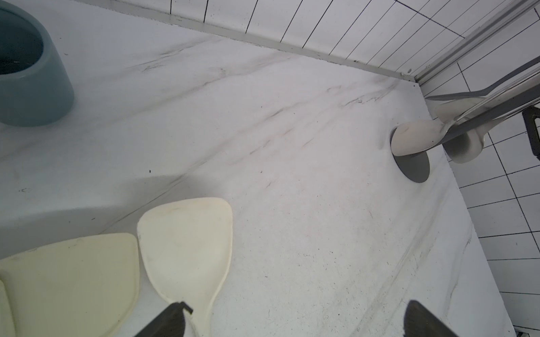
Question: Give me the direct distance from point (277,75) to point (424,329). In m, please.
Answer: ~0.418 m

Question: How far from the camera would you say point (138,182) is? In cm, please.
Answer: ~27.1 cm

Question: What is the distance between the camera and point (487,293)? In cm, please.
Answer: ~50.2 cm

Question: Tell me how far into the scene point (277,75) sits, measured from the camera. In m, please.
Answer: ~0.431 m

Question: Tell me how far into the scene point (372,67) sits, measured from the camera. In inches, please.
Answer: ~24.5 in

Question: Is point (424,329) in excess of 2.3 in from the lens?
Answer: yes

